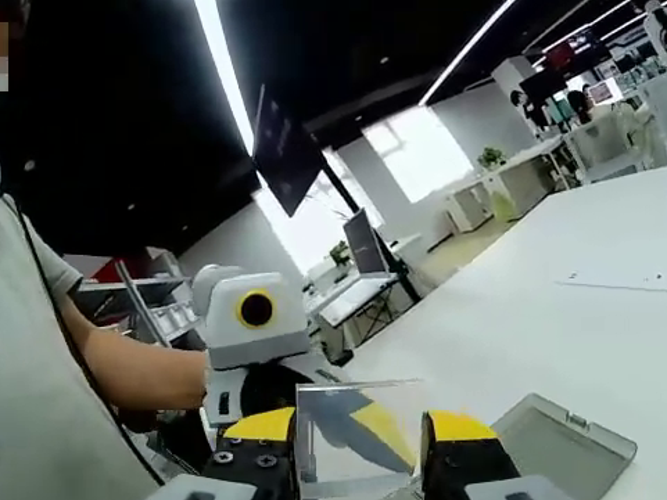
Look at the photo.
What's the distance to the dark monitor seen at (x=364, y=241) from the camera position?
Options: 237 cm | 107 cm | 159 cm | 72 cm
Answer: 107 cm
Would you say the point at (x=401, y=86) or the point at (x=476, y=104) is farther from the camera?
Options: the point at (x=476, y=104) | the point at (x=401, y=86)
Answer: the point at (x=476, y=104)
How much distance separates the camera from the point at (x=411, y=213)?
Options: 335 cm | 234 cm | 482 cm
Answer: 482 cm
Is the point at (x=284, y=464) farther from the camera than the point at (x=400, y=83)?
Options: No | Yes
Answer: No
